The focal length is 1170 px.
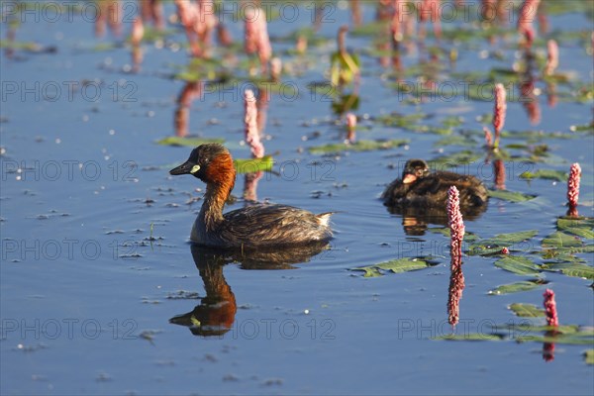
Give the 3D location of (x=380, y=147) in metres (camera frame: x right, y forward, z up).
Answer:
(1.02, 14.20, 0.62)

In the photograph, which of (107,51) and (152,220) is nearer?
(152,220)

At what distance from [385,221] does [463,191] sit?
94 cm

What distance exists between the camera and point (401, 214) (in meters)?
11.9

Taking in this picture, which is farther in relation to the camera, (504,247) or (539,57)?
(539,57)

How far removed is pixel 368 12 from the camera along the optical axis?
71.5 feet

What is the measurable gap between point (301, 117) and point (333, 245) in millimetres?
5086

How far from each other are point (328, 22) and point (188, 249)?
10.8 meters

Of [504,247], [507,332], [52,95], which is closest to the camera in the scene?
[507,332]

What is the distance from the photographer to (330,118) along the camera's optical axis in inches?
616

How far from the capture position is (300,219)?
11023mm

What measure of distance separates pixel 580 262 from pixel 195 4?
1296 cm

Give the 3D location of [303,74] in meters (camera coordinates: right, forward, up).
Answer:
(0.10, 17.77, 1.87)

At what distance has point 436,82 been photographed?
17109mm

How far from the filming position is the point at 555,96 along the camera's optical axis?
1647 cm

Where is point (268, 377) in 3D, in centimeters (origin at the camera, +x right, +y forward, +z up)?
(-19, 780, -120)

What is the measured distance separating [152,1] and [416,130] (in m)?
8.20

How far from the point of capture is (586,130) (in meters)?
14.6

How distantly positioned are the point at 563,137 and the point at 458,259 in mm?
5261

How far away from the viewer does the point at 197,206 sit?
1223 centimetres

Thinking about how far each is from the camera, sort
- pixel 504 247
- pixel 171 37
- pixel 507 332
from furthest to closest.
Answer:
pixel 171 37 > pixel 504 247 > pixel 507 332

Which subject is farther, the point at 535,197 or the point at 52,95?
the point at 52,95

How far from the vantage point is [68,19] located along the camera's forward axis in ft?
70.1
